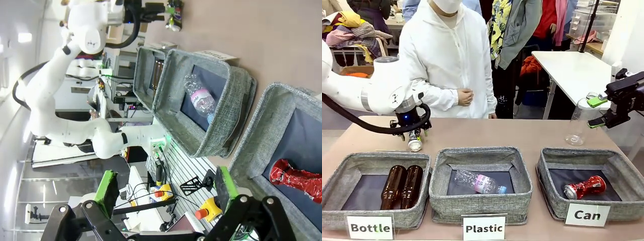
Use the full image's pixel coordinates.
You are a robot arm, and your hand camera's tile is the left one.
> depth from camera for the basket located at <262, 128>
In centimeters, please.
32.3 centimeters.
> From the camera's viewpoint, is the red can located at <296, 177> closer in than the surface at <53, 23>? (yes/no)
Yes.
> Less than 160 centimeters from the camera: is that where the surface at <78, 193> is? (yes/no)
No.
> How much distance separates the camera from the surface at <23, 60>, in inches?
114.9 inches.
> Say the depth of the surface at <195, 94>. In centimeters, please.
51.1 centimeters.
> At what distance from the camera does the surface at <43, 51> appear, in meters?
3.884 meters.
